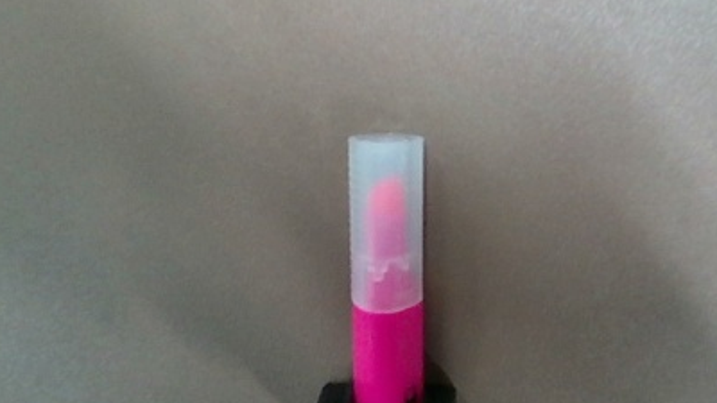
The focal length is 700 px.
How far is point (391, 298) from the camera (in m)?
0.14
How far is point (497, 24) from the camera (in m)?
0.14
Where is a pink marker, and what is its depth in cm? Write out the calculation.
Position in the image: (386, 162)
Endpoints: (353, 361), (421, 360)
Span in the image = √((421 − 353)² + (361 − 360)²) = 68 px
Actual span ≈ 1.4 cm
Distance = focal length × actual span ÷ span in the image = 700 × 1.4 ÷ 68 = 14.4 cm
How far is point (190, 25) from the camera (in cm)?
15.1
